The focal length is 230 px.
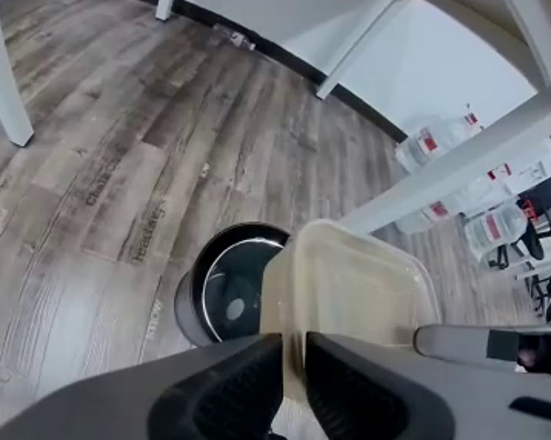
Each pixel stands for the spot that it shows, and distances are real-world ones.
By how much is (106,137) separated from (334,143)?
0.97 meters

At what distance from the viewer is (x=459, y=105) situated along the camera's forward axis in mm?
1184

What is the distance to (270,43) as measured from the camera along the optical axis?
115.2 cm

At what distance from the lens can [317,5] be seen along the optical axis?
94.7 cm

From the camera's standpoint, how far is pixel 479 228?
1.49 meters

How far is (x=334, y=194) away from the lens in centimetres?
96.9

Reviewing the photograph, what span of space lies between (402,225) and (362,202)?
259 millimetres

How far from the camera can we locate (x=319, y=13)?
980 mm

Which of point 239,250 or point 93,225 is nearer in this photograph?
point 239,250

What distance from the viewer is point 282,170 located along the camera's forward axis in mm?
879

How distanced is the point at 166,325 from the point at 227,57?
118.3cm

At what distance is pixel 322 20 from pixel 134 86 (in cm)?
98.9

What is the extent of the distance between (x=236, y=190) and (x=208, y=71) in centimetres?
61.7

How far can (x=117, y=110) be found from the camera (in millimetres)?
661

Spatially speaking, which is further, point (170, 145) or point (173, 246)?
point (170, 145)

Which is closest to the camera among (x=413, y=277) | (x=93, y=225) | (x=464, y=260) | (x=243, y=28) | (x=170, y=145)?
(x=413, y=277)

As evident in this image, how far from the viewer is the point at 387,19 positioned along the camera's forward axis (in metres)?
0.88

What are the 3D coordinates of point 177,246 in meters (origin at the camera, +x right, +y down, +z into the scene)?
(-0.256, 0.070, 0.595)

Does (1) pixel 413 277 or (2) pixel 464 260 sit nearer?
(1) pixel 413 277

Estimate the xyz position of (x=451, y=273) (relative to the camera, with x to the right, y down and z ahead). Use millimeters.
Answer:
(1100, 336, 1219)

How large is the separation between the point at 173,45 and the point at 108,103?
1.625 feet

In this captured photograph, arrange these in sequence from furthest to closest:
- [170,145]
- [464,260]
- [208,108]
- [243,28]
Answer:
1. [464,260]
2. [243,28]
3. [208,108]
4. [170,145]

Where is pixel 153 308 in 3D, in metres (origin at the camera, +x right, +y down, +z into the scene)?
(-0.293, 0.208, 0.511)
